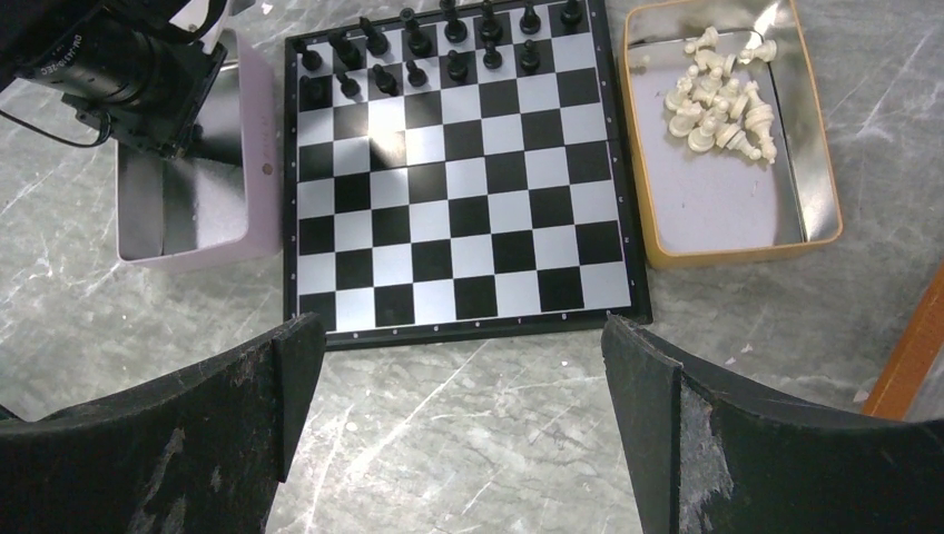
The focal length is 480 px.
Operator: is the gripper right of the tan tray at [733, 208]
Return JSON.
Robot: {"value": false}
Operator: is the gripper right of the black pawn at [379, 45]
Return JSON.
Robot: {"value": true}
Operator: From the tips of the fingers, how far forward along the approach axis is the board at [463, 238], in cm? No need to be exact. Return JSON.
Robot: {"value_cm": 17}
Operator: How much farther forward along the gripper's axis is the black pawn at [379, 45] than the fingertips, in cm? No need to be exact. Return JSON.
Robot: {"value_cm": 32}
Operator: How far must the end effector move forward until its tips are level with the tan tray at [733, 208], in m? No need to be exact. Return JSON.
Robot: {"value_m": 0.18}
